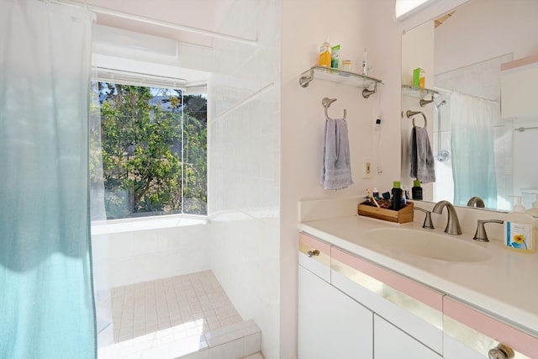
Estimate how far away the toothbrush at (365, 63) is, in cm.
150.7
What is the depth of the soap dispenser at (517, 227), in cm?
96.2
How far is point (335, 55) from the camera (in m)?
1.402
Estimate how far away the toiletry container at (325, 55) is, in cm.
138.3
